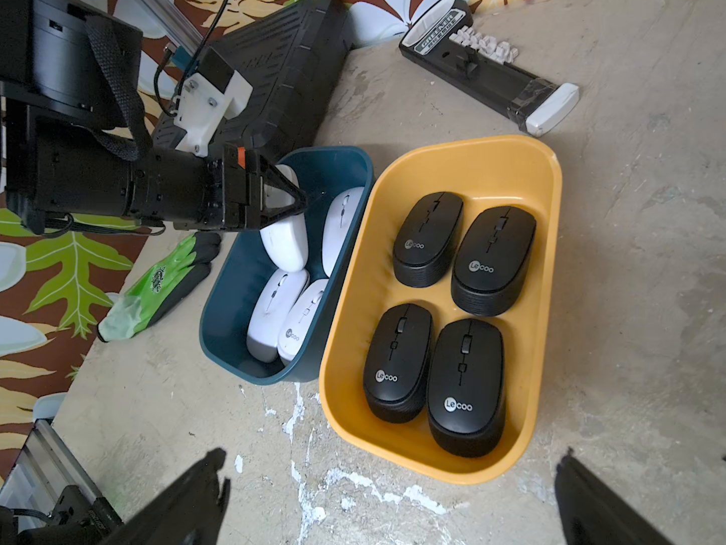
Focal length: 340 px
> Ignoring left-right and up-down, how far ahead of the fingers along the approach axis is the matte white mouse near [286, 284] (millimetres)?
287 millimetres
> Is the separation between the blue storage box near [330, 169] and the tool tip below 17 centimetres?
no
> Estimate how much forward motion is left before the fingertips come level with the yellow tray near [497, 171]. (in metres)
0.251 metres
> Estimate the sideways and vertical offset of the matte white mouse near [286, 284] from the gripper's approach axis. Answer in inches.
left 4.5 inches and down 3.4 inches
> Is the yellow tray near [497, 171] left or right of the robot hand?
right
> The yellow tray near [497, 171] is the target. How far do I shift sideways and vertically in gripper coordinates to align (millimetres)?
right 100 millimetres and up 37 millimetres
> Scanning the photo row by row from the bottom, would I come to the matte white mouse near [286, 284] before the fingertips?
no
